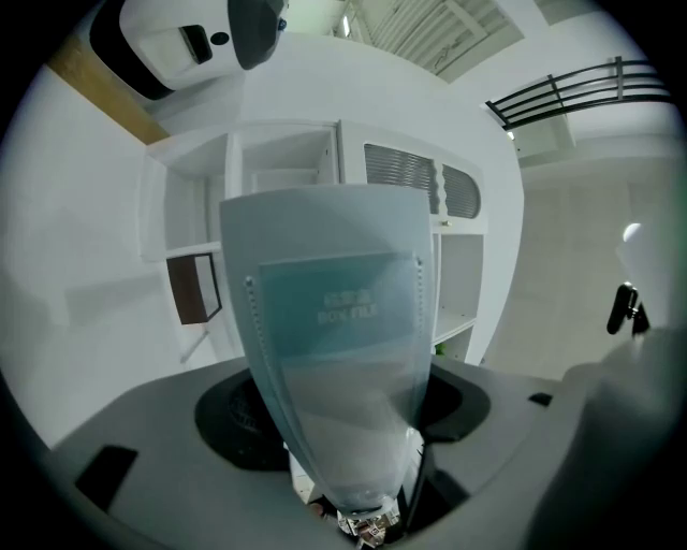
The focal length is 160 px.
Please give distance of the surface at (204, 345) from the file seen at (335, 322). (in cm)
72.8
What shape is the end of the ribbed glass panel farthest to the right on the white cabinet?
Rounded
Depth of the file seen at (335, 322) from the viewer in cm?
6.0
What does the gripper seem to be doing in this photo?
Holding a box file
What's the camera's distance to the surface at (237, 231) in cm?
5.1
Of the two, the surface at (282, 134) and the surface at (204, 345), which one is farther back?
surface at (204, 345)
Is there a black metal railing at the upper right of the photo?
Yes, there is
